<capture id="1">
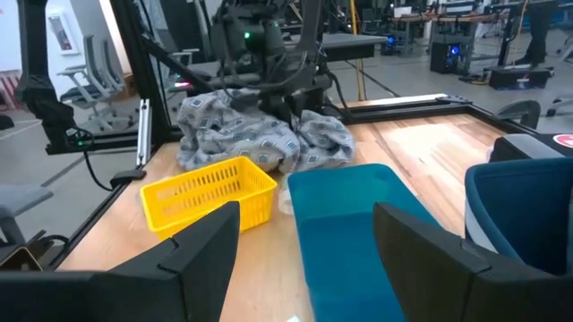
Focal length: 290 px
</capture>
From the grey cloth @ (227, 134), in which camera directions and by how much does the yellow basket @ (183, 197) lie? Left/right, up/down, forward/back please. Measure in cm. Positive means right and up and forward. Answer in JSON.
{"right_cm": -4.3, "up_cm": -9.6, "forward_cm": -8.9}
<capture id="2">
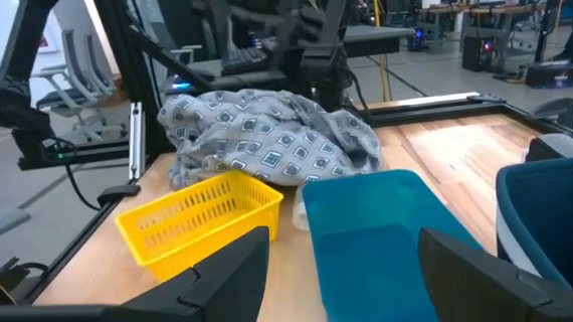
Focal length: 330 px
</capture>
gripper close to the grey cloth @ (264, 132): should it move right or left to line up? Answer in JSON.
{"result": "left"}
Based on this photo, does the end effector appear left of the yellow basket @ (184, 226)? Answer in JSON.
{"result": false}
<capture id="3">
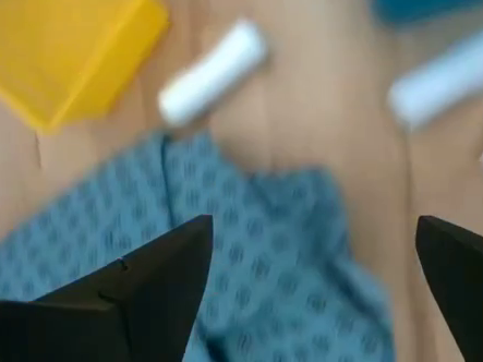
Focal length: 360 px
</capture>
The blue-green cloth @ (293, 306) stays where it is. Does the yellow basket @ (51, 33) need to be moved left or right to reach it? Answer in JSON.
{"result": "right"}
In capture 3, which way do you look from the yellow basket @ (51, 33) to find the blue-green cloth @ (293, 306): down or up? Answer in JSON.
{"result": "down"}
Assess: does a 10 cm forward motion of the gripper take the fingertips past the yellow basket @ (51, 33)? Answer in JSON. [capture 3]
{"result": false}
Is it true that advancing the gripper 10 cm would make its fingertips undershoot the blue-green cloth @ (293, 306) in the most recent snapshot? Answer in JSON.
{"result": false}
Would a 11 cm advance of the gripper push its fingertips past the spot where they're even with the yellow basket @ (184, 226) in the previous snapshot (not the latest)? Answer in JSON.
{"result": false}
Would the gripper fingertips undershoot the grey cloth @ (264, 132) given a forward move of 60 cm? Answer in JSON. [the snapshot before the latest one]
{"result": false}
